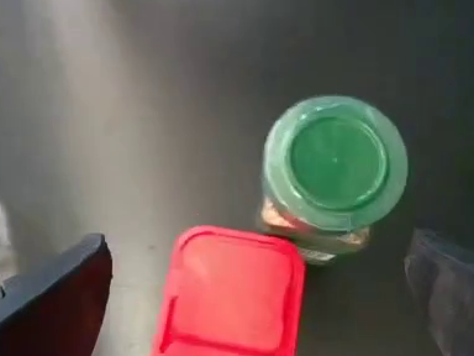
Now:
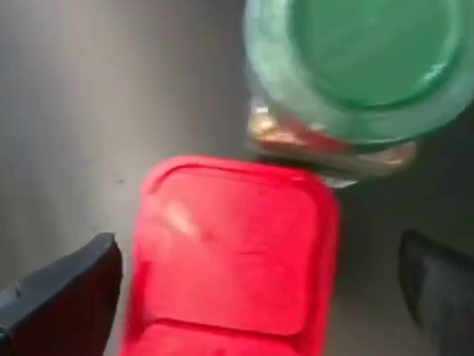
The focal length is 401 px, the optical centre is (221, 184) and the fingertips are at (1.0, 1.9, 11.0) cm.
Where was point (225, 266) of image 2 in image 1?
[229, 301]
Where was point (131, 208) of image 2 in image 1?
[159, 264]
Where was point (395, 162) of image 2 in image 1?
[357, 242]
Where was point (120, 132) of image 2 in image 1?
[153, 211]
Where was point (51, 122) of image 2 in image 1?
[100, 200]
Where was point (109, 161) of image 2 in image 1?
[143, 232]
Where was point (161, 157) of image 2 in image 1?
[186, 227]
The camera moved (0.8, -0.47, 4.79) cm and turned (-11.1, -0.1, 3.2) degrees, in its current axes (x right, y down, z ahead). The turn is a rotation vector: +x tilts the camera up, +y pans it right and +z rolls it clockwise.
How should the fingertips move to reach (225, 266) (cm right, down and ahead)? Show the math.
In image 1: (229, 301)
Lens distortion: small
With the camera's turn undone = (229, 301) rotated by (11.1, 0.1, -3.2) degrees = (234, 220)
Disparity in y = 220 - 266 = -46 px
Pixels from centre = 220 - 184 = 36 px
Depth = (focal length * move down - pixels from centre * move ahead) / disparity = (401 * (-0.47) - 36 * 4.79) / (-46) = (-188.47 - 172.44) / (-46) = -360.91 / (-46) = 7.8 cm
Right of the camera = (x - centre x) * depth / focal length = (225 - 221) * 7.8 / 401 = 0.1 cm
Down from the camera = (y - centre y) * depth / focal length = (266 - 184) * 7.8 / 401 = 1.6 cm
Offset = (right, down, depth) - fingertips = (0.1, 1.6, 7.8) - (1.0, 1.9, 11.0) = (-0.9, -0.3, -3.2) cm
If I closed now, would that point be between the fingertips? maybe
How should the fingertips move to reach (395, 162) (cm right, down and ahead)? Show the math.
In image 1: (357, 242)
Lens distortion: small
With the camera's turn undone = (357, 242) rotated by (11.1, 0.1, -3.2) degrees = (358, 156)
Disparity in x = 358 - 395 = -37 px
Pixels from centre = 358 - 221 = 137 px
Depth = (focal length * move right - pixels from centre * move ahead) / disparity = (401 * 0.8 - 137 * 4.79) / (-37) = (320.8 - 656.23) / (-37) = -335.43 / (-37) = 9.1 cm
Right of the camera = (x - centre x) * depth / focal length = (395 - 221) * 9.1 / 401 = 3.9 cm
Down from the camera = (y - centre y) * depth / focal length = (162 - 184) * 9.1 / 401 = -0.5 cm
Offset = (right, down, depth) - fingertips = (3.9, -0.5, 9.1) - (1.0, 1.9, 11.0) = (2.9, -2.4, -1.9) cm
If I closed now, would that point be between the fingertips? no
